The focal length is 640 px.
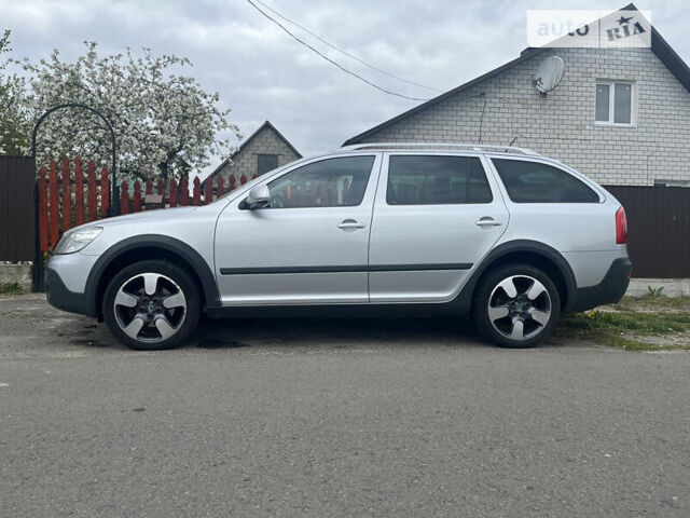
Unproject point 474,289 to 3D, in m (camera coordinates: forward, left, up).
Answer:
(5.46, -1.11, -0.26)

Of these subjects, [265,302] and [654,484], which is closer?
[654,484]

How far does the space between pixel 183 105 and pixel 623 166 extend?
1449 centimetres

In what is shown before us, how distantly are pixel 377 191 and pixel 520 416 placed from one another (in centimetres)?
246

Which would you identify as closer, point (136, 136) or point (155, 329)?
point (155, 329)

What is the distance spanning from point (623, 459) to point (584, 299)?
2715mm

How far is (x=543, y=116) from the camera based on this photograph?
14180 millimetres

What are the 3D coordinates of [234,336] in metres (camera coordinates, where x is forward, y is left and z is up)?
(5.83, 1.00, -0.70)

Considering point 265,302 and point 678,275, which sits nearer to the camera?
point 265,302

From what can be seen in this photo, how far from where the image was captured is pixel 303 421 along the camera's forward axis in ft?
11.2

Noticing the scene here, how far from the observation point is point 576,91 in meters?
14.3

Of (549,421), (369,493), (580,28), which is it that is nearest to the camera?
(369,493)

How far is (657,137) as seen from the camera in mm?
14305

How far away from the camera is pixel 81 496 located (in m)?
2.49

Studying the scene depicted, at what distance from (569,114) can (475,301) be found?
402 inches

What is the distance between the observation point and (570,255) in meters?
5.44

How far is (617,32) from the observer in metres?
14.3

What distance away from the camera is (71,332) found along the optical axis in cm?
592

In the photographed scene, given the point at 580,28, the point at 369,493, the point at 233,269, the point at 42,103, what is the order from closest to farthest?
the point at 369,493 → the point at 233,269 → the point at 580,28 → the point at 42,103

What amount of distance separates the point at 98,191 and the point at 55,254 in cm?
386

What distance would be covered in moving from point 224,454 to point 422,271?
281 cm

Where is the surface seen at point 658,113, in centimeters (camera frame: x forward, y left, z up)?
(1436, -701, 325)

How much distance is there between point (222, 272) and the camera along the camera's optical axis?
5184 millimetres
